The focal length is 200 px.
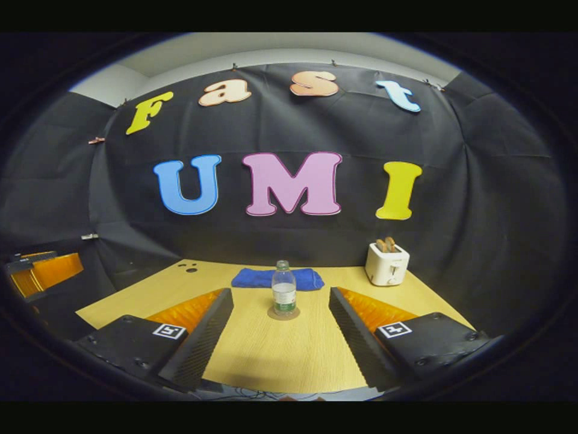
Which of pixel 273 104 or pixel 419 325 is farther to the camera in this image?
pixel 273 104

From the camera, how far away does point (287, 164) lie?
0.768 meters

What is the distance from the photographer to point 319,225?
0.827 m

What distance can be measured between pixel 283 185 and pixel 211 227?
0.381 metres

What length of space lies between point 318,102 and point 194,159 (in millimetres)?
587

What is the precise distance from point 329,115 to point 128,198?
3.445 ft

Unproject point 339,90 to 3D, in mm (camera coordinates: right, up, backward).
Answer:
(225, 619, -671)

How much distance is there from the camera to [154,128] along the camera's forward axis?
2.310ft

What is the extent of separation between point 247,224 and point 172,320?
75.8 cm

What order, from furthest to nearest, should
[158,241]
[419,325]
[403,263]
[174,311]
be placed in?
[158,241] > [403,263] > [174,311] > [419,325]

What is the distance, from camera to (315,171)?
77.1cm

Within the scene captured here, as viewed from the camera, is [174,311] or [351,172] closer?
[174,311]

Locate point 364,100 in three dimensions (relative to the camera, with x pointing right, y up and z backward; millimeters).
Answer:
(333, 579, -676)

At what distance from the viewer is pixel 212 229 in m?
0.838

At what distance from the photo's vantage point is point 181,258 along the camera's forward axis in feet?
2.877

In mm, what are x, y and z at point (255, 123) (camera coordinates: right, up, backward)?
(-127, 440, -726)

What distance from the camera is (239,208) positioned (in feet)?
2.676

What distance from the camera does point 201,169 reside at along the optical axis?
2.535ft

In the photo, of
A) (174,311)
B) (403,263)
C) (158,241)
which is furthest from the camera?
(158,241)

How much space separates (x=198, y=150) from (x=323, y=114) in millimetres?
545

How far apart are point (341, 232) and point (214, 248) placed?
0.578 meters

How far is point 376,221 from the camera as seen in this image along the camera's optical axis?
0.809m
